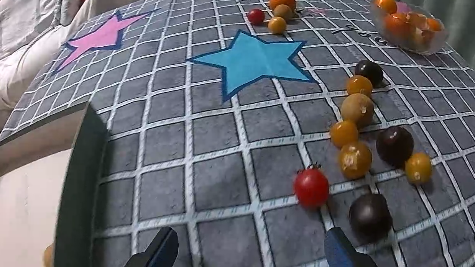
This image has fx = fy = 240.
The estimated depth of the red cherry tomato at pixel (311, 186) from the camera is 124 mm.
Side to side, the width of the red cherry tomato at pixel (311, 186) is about 19 mm.
